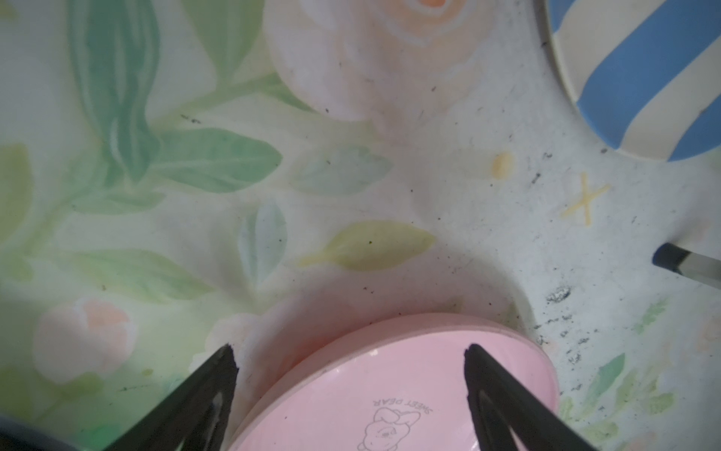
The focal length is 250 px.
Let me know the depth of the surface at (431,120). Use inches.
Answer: 4.2 in
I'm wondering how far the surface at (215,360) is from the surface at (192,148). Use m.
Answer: 0.067 m
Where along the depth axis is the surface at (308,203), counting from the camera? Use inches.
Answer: 4.1 in
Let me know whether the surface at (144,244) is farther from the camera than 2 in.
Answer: Yes
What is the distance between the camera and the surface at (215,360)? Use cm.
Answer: 8.0 cm
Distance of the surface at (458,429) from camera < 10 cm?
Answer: No
